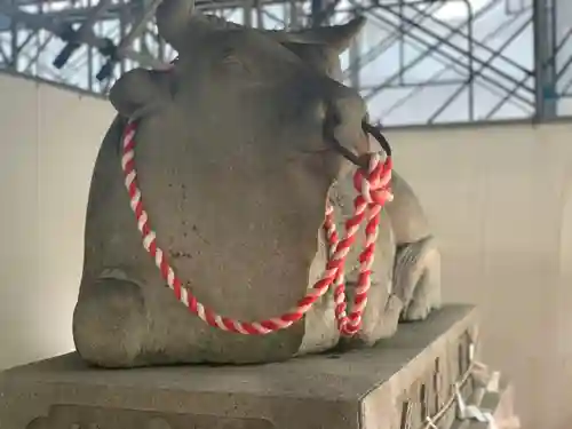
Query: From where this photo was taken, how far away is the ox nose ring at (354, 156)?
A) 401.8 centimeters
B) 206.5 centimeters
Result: B) 206.5 centimeters
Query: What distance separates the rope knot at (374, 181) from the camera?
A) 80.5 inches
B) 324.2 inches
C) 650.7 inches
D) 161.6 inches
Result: A) 80.5 inches
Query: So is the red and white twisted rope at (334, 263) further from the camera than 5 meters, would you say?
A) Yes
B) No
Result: B) No
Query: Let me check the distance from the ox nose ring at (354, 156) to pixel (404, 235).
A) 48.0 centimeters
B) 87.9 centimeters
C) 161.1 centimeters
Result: B) 87.9 centimeters
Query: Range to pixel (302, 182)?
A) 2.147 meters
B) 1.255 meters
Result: A) 2.147 meters
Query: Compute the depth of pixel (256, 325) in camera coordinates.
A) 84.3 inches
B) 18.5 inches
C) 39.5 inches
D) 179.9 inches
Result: A) 84.3 inches
